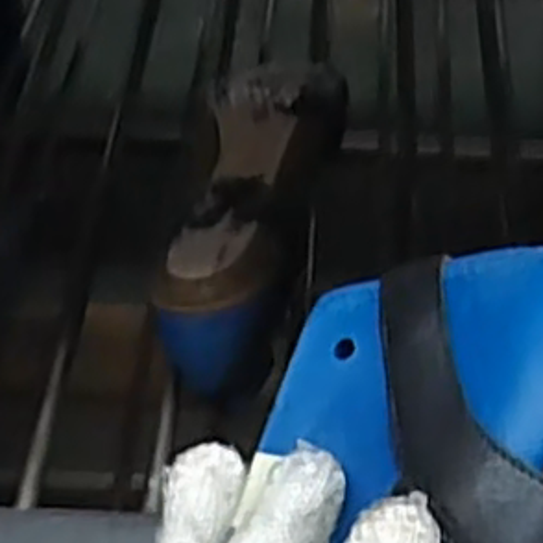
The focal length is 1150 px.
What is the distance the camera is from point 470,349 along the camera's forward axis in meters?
0.276

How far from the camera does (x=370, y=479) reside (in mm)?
276

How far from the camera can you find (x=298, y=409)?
0.979 ft

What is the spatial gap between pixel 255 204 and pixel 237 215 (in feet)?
0.044

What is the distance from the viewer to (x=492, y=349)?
0.273m

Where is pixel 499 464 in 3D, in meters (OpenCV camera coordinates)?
(0.051, 0.043, 0.255)

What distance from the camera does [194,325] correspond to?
1.915 ft

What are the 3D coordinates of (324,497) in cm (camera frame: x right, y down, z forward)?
(1.2, 5.3, 26.9)

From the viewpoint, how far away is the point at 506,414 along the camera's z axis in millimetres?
261

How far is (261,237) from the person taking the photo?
1.981 ft

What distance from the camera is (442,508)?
0.256 m

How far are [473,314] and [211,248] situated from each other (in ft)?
1.077

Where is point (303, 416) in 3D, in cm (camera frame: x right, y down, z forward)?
(0.8, 3.7, 29.7)

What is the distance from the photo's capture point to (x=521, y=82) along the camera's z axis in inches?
52.67
